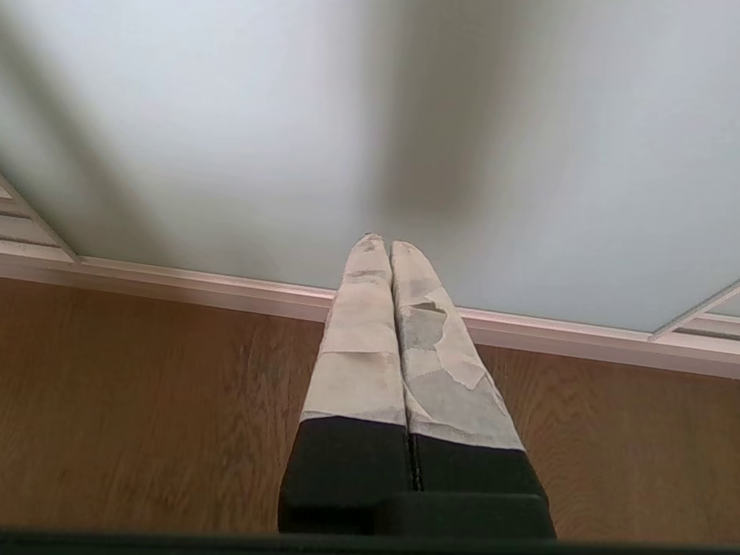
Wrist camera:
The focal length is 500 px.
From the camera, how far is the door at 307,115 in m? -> 0.400 m
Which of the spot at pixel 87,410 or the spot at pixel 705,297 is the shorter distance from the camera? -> The spot at pixel 705,297
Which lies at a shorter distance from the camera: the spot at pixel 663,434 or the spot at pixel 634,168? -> The spot at pixel 634,168
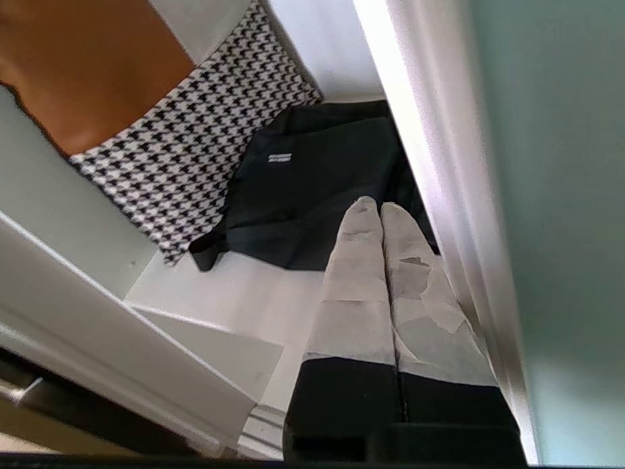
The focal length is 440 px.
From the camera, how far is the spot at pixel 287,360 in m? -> 1.088 m
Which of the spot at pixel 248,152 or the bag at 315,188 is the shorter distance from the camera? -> The bag at 315,188
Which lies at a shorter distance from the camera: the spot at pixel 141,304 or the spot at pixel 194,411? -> The spot at pixel 141,304
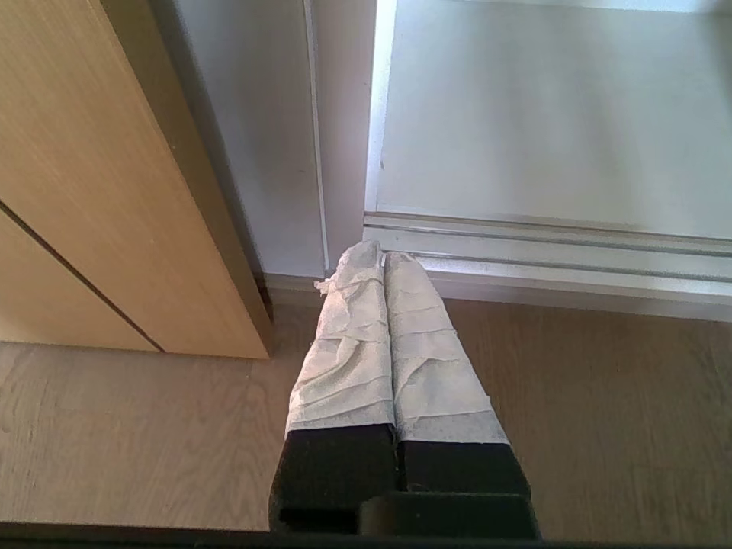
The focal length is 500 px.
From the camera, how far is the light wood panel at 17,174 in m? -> 0.336 m
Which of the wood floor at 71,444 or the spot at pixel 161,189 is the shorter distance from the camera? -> The spot at pixel 161,189
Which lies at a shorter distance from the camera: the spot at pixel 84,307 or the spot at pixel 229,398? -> The spot at pixel 84,307
